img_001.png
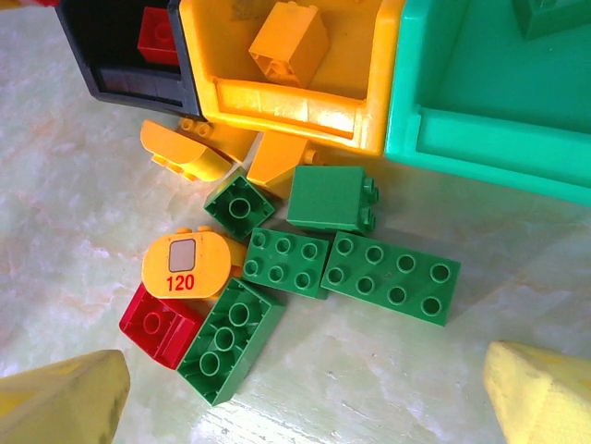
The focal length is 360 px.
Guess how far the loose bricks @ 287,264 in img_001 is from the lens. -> 19.9 centimeters
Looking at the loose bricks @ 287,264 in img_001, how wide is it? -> 3.1 centimeters
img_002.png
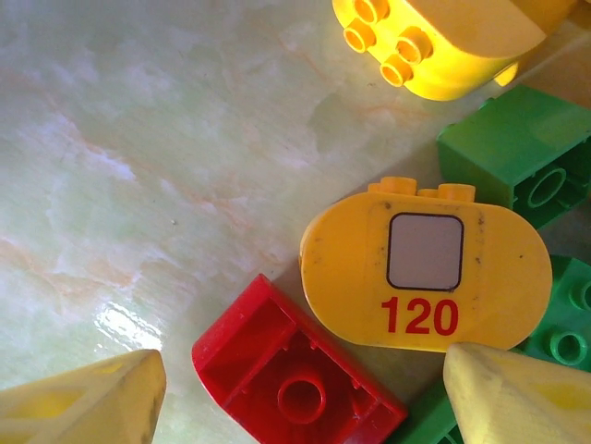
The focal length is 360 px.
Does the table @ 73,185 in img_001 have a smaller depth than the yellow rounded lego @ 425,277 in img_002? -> nope
